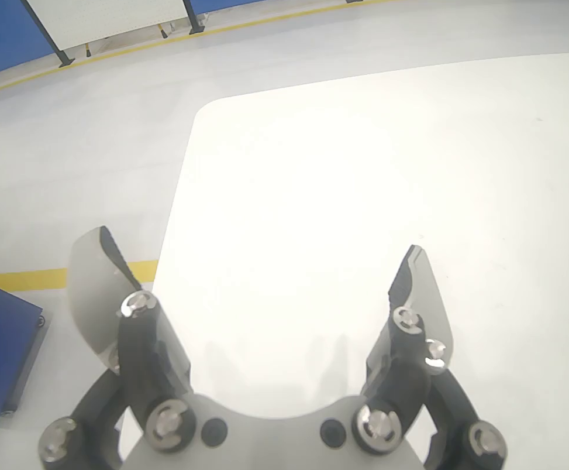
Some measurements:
Need depth of the spot at (83, 150) from the camera.
A. 34.7 inches B. 73.6 inches
B.
The spot at (416, 2) — depth?
A. 93.1 inches B. 57.6 inches
A.
Work out how far the spot at (7, 333) is from the camera's viewpoint.
A. 36.3 inches B. 348.9 inches C. 77.2 inches D. 164.1 inches
A.
Camera-to-spot at (426, 28) range?
A. 81.4 inches B. 136.7 inches C. 48.4 inches D. 28.8 inches
A.
From this vantage point, how far off is the spot at (528, 441)?
A. 14.2 inches B. 7.5 inches
B.
